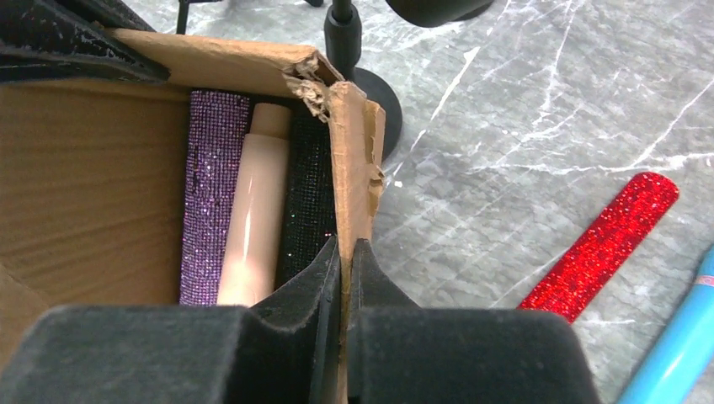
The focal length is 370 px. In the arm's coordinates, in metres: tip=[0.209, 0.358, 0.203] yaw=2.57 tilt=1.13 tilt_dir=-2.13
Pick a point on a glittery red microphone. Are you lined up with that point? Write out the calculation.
Glittery red microphone: at (615, 233)
Going straight down, the gripper lands at: (349, 246)
Error right in the picture ≈ 0.219 m
Error up in the picture ≈ 0.033 m
Picture right, in the arm's axes = (cos(yaw), sin(yaw)) = (cos(2.57), sin(2.57)) = (-0.841, 0.541)
Picture up, in the arm's axes = (-sin(yaw), cos(yaw)) = (-0.541, -0.841)
Move = error right * picture right + error up * picture up = 0.219 * (-0.841, 0.541) + 0.033 * (-0.541, -0.841) = (-0.202, 0.091) m
Target = tip + move = (0.209, 0.358) + (-0.202, 0.091) = (0.007, 0.449) m
Distance to move = sqrt((-0.202)^2 + 0.091^2) = 0.222 m
Lined up (within 0.02 m)? 0.222 >= 0.02, so no
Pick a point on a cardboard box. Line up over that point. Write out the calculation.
Cardboard box: at (93, 134)
Going straight down, the gripper lands at: (349, 246)
Error right in the picture ≈ -0.131 m
Error up in the picture ≈ 0.058 m
Picture right, in the arm's axes = (cos(yaw), sin(yaw)) = (cos(2.57), sin(2.57)) = (-0.841, 0.541)
Picture up, in the arm's axes = (-sin(yaw), cos(yaw)) = (-0.541, -0.841)
Move = error right * picture right + error up * picture up = -0.131 * (-0.841, 0.541) + 0.058 * (-0.541, -0.841) = (0.079, -0.120) m
Target = tip + move = (0.209, 0.358) + (0.079, -0.120) = (0.288, 0.238) m
Distance to move = sqrt(0.079^2 + (-0.120)^2) = 0.144 m
Already lined up (within 0.02 m)? 0.144 >= 0.02, so no
